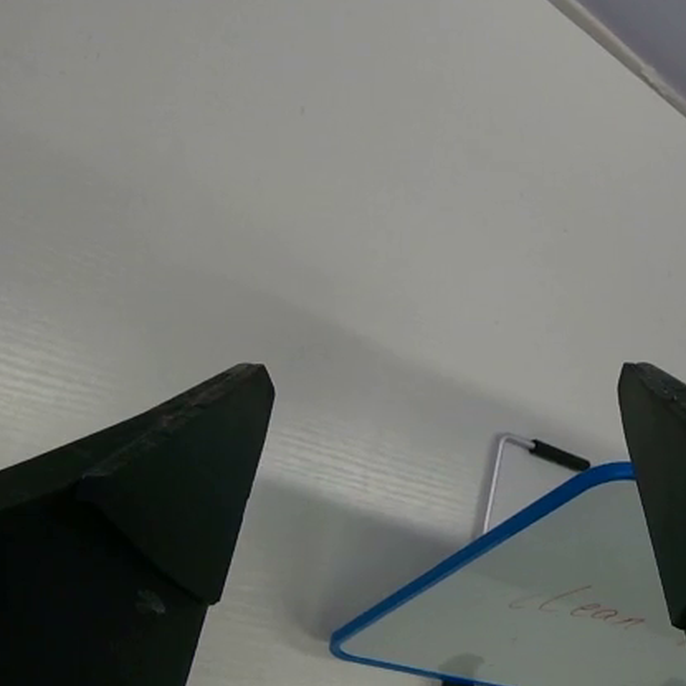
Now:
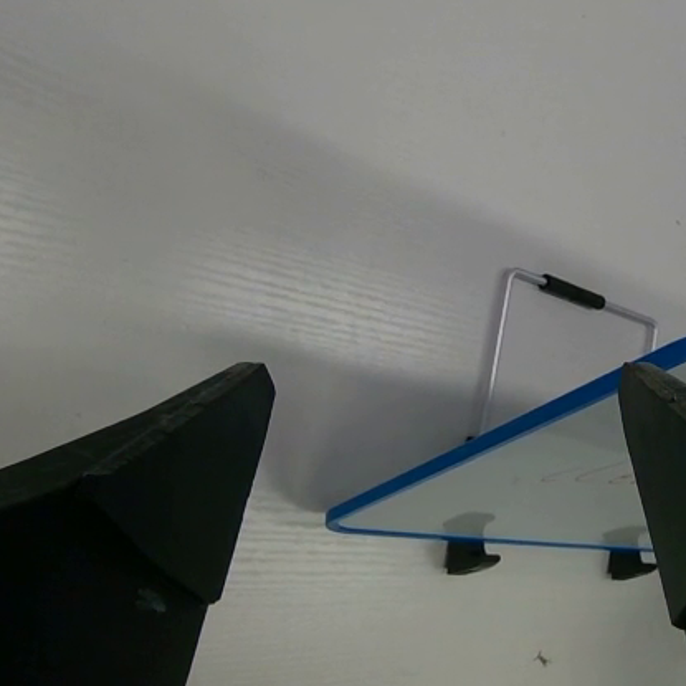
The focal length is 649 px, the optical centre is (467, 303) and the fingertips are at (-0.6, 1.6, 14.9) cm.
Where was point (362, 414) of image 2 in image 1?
[369, 554]
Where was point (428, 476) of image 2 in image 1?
[428, 585]
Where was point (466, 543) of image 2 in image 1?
[459, 683]
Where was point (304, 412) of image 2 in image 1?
[320, 551]
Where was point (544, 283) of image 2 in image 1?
[533, 447]
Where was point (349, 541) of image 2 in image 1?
[351, 673]
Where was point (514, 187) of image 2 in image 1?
[507, 366]
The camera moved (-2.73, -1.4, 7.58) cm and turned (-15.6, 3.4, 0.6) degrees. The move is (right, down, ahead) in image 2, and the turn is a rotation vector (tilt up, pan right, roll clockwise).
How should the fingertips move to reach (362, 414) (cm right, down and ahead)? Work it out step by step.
Match in image 1: (369, 554)
Lens distortion: small
With the camera's turn undone = (369, 554) rotated by (15.6, -3.4, -0.6) degrees = (338, 369)
Shift in y = 369 - 414 = -45 px
Pixels from centre = 369 - 303 = 66 px
Depth = (focal length * move down - pixels from centre * move ahead) / shift = (649 * (-1.4) - 66 * 7.58) / (-45) = (-908.6 - 500.28) / (-45) = -1408.88 / (-45) = 31.3 cm
Right of the camera = (x - centre x) * depth / focal length = (362 - 467) * 31.3 / 649 = -5.1 cm
Down from the camera = (y - centre y) * depth / focal length = (414 - 303) * 31.3 / 649 = 5.4 cm
From the fingertips = (right, down, depth) - fingertips = (-5.1, 5.4, 31.3) - (-0.6, 1.6, 14.9) = (-4.5, 3.8, 16.4) cm
Would closing now pinch that exact spot? no
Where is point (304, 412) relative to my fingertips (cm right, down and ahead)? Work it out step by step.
Match in image 1: (320, 551)
Lens distortion: small
With the camera's turn undone = (320, 551) rotated by (15.6, -3.4, -0.6) degrees = (291, 367)
Shift in y = 367 - 412 = -45 px
Pixels from centre = 367 - 303 = 64 px
Depth = (focal length * move down - pixels from centre * move ahead) / shift = (649 * (-1.4) - 64 * 7.58) / (-45) = (-908.6 - 485.12) / (-45) = -1393.72 / (-45) = 31.0 cm
Right of the camera = (x - centre x) * depth / focal length = (304 - 467) * 31.0 / 649 = -7.8 cm
Down from the camera = (y - centre y) * depth / focal length = (412 - 303) * 31.0 / 649 = 5.2 cm
From the fingertips = (right, down, depth) - fingertips = (-7.8, 5.2, 31.0) - (-0.6, 1.6, 14.9) = (-7.2, 3.6, 16.1) cm
Would closing now pinch that exact spot? no
